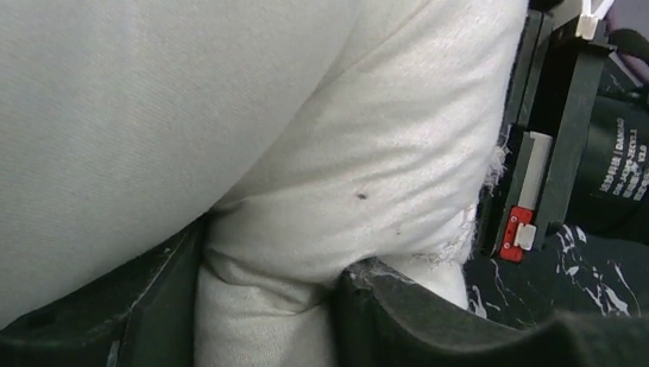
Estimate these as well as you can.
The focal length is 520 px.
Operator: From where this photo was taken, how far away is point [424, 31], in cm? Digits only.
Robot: 9.9
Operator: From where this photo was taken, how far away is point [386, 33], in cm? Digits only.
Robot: 9.7
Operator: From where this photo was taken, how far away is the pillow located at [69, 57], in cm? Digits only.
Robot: 6.9
